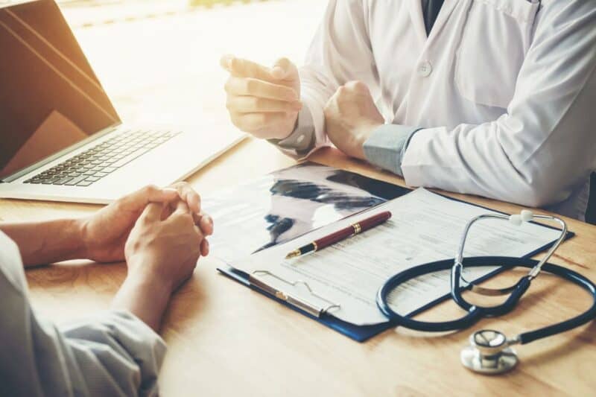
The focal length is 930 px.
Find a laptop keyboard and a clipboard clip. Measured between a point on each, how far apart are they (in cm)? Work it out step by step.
Laptop keyboard: at (102, 159), depth: about 132.6 cm
Clipboard clip: at (290, 297), depth: about 89.8 cm
Gap in the image plane: about 31.1 cm
Depth gap = 132.6 - 89.8 = 42.8 cm
Distance = sqrt(gap in the image plane^2 + depth gap^2) = sqrt(31.1^2 + 42.8^2) = 52.9 cm
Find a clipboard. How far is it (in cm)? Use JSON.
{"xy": [334, 320], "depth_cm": 87.0}
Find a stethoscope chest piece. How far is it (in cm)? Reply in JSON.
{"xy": [489, 353], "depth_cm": 79.7}
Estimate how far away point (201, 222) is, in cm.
102.2
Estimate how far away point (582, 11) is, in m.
1.077
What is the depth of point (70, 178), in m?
1.248
